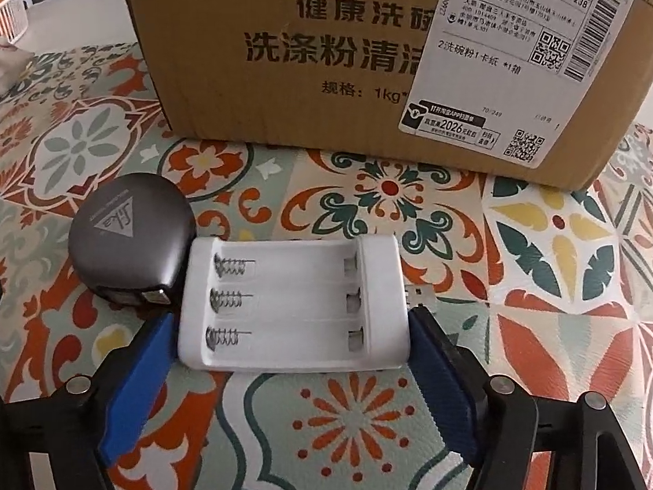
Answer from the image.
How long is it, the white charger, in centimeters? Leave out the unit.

7.4

